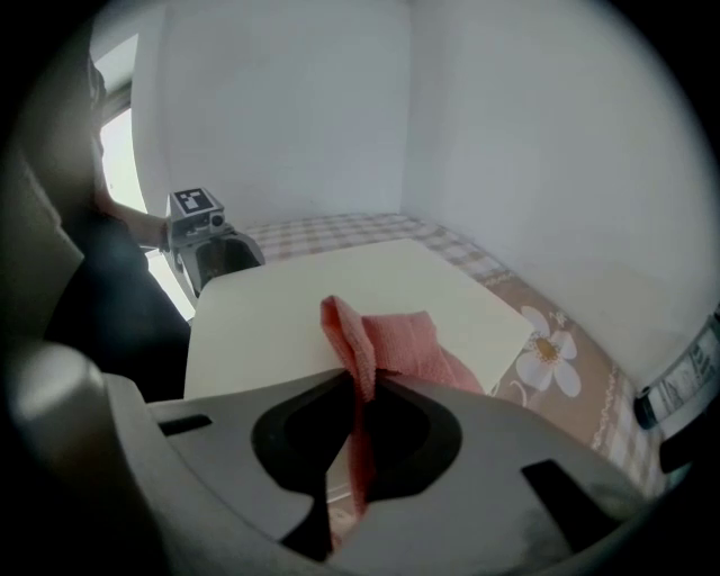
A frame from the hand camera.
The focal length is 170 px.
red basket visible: no
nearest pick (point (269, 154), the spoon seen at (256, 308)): not in the image
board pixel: (282, 309)
